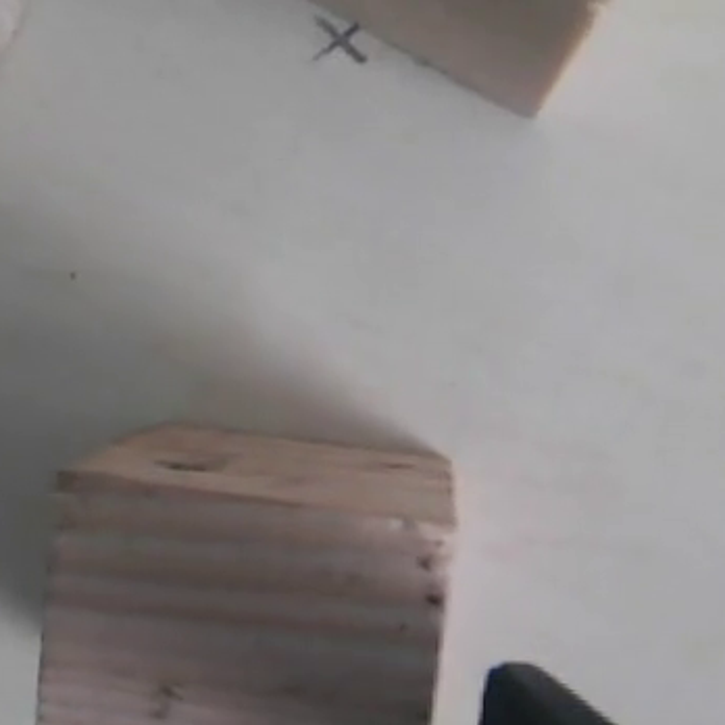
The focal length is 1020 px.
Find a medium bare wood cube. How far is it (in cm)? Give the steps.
Position in the image: (240, 667)
Edges: (42, 639), (436, 678)
Size in pixels = √((436 - 42)² + (678 - 639)²) = 396 px
Actual size ≈ 5.0 cm
Distance from the camera = focal length × actual size / size in pixels = 1020 × 5.0 / 396 = 12.9 cm
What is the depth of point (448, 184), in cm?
16.2
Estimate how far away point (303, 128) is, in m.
0.165
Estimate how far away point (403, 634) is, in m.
0.123
